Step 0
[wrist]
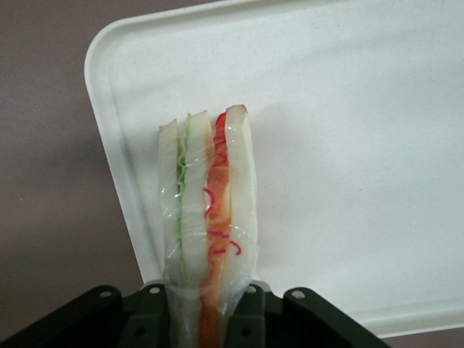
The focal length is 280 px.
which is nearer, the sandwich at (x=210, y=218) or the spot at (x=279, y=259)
the sandwich at (x=210, y=218)

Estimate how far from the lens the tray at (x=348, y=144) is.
0.205 m

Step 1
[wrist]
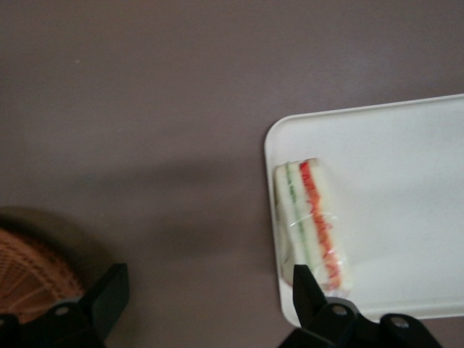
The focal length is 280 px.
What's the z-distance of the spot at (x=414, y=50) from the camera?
0.305 m

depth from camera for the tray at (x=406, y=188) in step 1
0.330 m

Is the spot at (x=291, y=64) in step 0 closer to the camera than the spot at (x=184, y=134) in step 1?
yes

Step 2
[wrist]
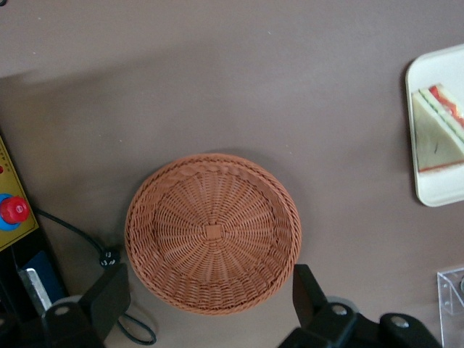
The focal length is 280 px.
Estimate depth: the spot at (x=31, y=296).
0.432 m

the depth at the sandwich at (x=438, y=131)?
0.433 m

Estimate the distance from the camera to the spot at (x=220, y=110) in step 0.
0.196 m

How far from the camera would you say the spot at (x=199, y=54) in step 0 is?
0.187 m

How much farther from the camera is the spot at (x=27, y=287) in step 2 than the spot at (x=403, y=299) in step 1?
0.075 m

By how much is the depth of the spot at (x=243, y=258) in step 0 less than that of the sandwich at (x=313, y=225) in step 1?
0.164 m

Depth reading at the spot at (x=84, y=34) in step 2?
0.439 m

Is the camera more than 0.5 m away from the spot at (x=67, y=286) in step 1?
no

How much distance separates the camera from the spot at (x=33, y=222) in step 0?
0.219 m

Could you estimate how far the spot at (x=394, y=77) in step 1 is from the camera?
0.311 m

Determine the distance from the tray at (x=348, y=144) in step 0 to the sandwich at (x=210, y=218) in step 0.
0.132 m

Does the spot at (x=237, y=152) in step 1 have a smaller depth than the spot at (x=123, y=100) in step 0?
no

